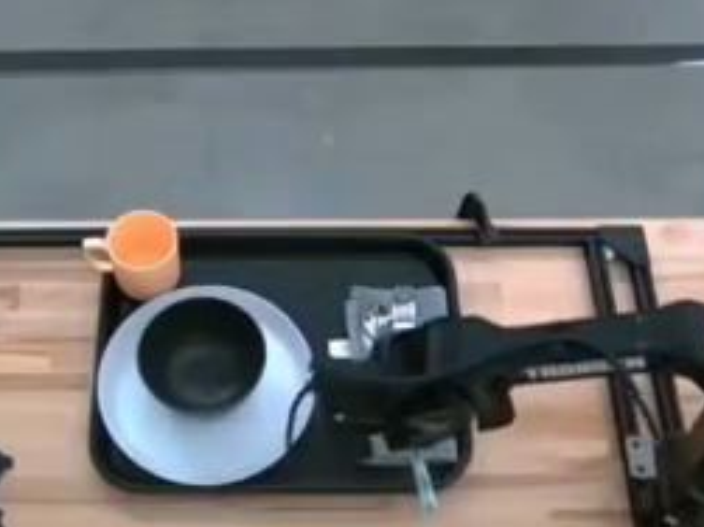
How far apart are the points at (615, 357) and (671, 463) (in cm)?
28.8
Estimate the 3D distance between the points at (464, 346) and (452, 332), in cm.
1.6
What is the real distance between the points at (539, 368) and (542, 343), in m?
0.022
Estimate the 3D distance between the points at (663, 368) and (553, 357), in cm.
8.0
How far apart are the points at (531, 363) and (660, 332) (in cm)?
9.6
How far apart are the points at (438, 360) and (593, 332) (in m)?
0.120
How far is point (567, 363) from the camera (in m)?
0.694
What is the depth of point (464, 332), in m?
0.735
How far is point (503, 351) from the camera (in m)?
0.718
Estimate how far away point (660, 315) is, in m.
0.679
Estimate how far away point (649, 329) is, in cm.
67.8
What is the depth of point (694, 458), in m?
0.861
